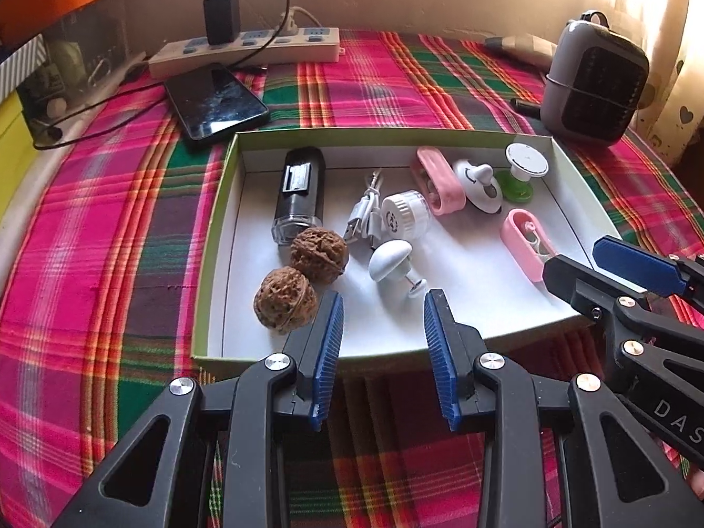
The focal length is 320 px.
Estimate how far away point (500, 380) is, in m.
0.07
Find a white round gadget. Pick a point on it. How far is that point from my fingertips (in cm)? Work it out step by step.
Where the fingertips would meet: pixel (381, 301), depth ≈ 13.1 cm
White round gadget: pixel (407, 214), depth ≈ 17.5 cm
Forward = object depth − fingertip depth = 17.5 − 13.1 = 4.4 cm
Right of the fingertips ≈ 1.4 cm
Down from the fingertips ≈ -3.6 cm
Total distance = √(forward² + right² + down²) = √(4.4² + 1.4² + (-3.6)²) = 5.9 cm
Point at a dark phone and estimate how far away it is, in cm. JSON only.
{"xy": [214, 105], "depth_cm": 26.0}
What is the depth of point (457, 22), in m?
0.50
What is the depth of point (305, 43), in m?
0.34
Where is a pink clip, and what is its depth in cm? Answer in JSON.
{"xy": [524, 237], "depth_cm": 18.5}
